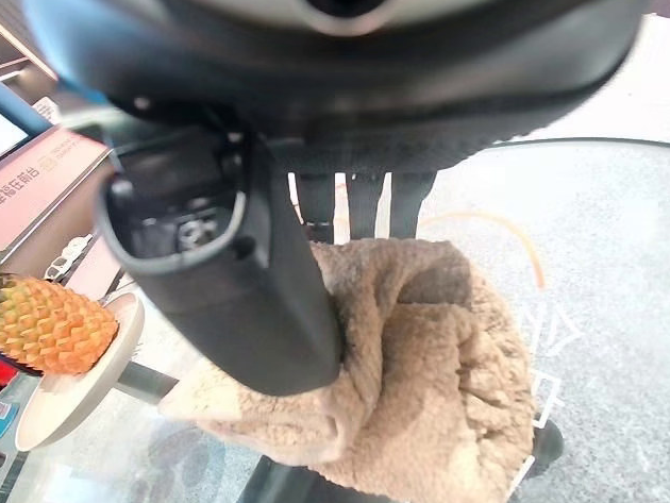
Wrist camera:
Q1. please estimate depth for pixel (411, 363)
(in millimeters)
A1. 101mm

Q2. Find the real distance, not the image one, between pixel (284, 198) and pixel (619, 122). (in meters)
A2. 0.782m

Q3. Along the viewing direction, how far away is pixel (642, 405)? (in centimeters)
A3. 34.0cm

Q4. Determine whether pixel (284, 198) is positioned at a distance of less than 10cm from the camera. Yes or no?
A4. yes

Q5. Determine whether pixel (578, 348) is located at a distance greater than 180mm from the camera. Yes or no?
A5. yes

